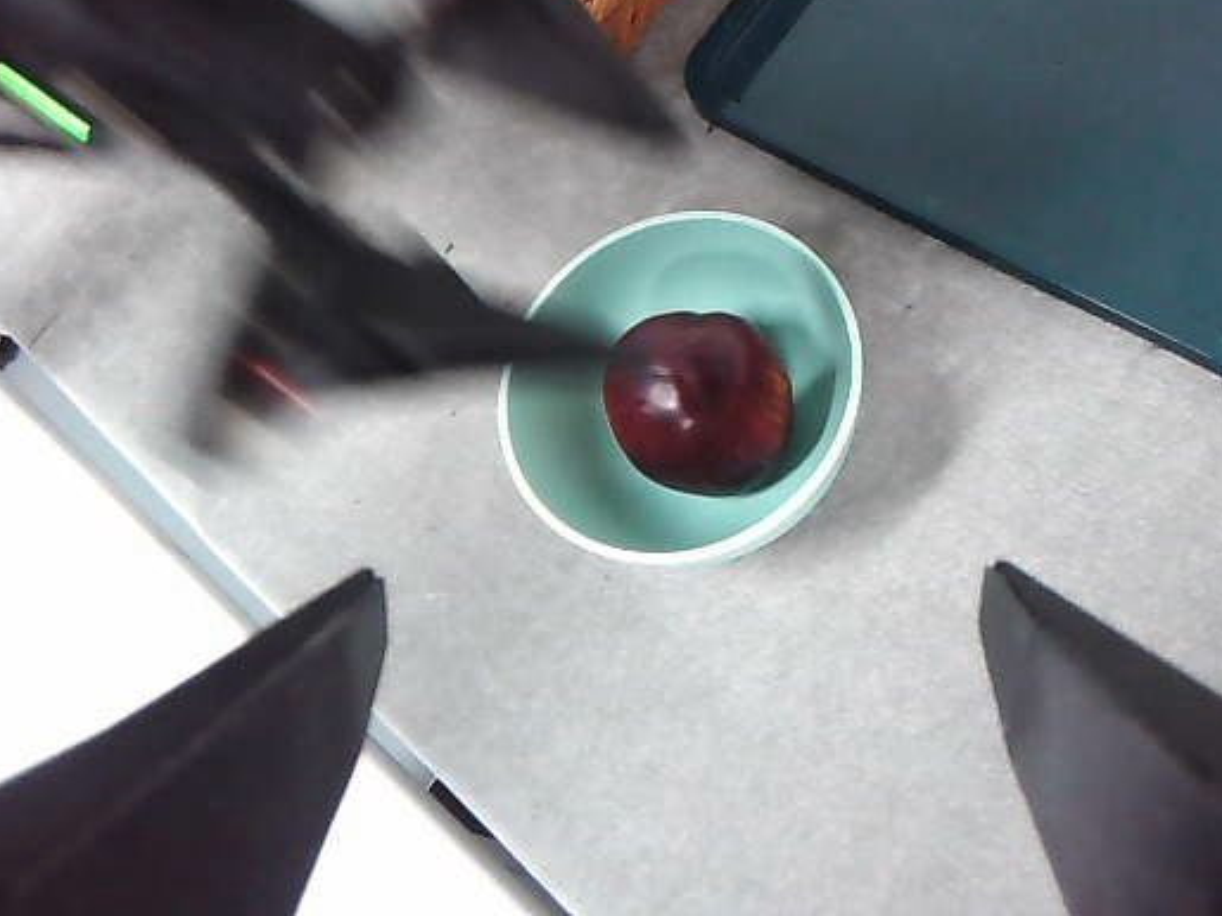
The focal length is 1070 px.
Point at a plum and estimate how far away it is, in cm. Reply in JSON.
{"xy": [701, 399], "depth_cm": 32.3}
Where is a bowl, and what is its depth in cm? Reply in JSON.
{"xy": [558, 466], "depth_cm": 36.0}
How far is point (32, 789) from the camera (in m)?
0.078
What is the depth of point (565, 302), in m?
0.376
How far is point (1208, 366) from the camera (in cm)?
34.1
